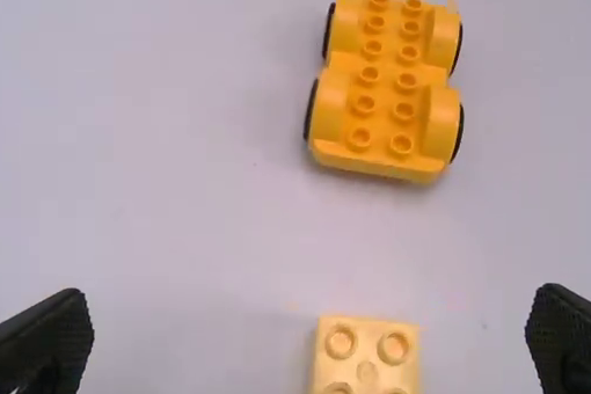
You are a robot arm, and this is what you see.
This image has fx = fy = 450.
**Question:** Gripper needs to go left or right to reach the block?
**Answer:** right

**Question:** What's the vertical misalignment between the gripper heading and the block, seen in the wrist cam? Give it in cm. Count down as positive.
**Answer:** +5

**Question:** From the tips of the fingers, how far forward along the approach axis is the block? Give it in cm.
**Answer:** 2

